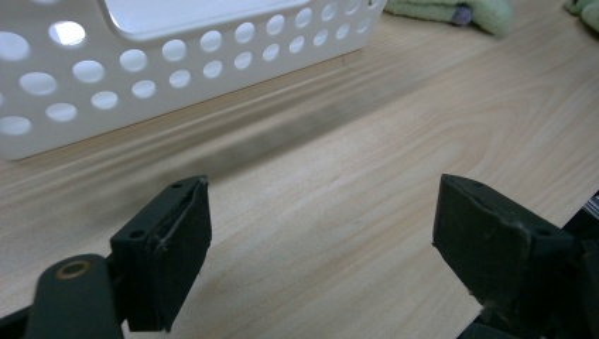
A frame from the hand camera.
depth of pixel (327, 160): 14.9 cm.
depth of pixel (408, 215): 14.3 cm.
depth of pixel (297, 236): 12.8 cm.
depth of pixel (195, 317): 10.7 cm.
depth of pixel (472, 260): 7.8 cm.
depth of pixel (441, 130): 17.4 cm.
